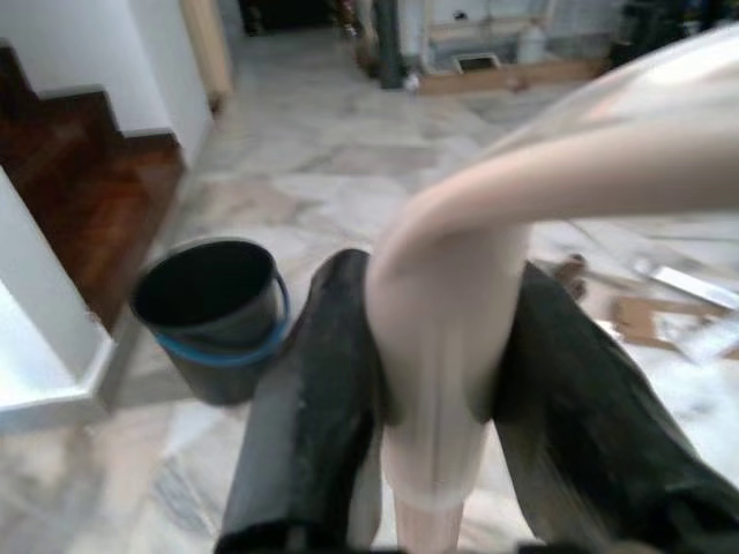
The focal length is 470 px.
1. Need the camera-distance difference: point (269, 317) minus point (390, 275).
Looks like 34.3 inches.
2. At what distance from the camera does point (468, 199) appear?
The depth is 2.5 inches.
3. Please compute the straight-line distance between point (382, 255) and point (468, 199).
About 0.6 inches apart.
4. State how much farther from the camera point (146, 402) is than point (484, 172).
Approximately 38.4 inches.
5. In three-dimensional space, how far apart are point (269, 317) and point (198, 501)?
Around 14.3 inches.
